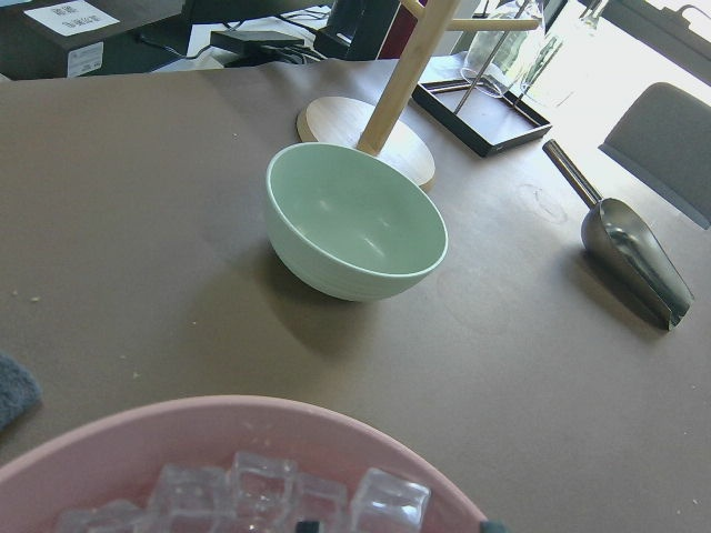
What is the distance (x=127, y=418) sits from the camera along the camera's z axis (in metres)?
0.150

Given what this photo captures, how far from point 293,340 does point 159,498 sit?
0.164m

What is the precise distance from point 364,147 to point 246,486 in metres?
0.381

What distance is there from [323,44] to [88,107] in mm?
570

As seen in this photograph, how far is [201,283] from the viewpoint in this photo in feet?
1.052

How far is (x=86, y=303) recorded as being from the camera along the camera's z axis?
0.279 metres

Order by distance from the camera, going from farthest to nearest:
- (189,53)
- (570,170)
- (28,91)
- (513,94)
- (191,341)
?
1. (513,94)
2. (189,53)
3. (570,170)
4. (28,91)
5. (191,341)

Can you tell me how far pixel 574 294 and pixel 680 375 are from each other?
117 mm

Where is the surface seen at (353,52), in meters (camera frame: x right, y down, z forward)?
(-0.004, -0.291, 0.704)

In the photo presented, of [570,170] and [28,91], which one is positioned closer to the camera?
[28,91]

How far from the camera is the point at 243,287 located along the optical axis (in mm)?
332

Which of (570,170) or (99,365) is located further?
(570,170)

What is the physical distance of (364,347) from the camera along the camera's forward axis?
0.340 metres

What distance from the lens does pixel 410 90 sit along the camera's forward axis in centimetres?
46.9

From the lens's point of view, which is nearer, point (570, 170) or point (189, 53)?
point (570, 170)

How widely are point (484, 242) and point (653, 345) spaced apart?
0.187 meters

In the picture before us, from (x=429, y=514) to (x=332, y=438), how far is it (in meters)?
0.042

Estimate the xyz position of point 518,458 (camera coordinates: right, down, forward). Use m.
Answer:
(0.103, 0.124, 0.328)

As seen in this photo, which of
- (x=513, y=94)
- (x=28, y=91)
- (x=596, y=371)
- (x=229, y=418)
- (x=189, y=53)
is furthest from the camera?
(x=513, y=94)

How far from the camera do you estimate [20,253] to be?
283mm

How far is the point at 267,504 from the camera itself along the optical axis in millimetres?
171

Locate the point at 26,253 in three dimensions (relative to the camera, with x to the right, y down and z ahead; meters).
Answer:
(-0.184, -0.006, 0.285)

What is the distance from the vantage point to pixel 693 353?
1.665ft
